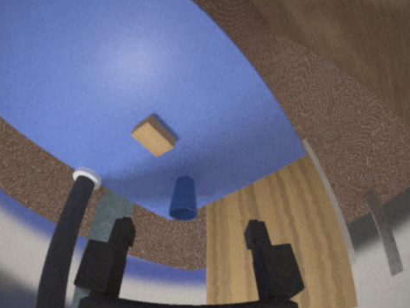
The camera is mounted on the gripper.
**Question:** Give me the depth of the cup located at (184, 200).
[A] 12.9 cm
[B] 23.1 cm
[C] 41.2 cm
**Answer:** C

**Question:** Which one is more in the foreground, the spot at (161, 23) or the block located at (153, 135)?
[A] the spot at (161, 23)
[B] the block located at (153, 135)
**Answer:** A

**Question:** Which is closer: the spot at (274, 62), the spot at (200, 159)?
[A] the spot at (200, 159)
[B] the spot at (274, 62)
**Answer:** A

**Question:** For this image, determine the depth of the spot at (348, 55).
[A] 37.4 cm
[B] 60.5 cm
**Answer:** A

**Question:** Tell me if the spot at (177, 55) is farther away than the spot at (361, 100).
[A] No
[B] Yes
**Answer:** A

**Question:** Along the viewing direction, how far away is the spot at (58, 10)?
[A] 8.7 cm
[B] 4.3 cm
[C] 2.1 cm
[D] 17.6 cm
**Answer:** D

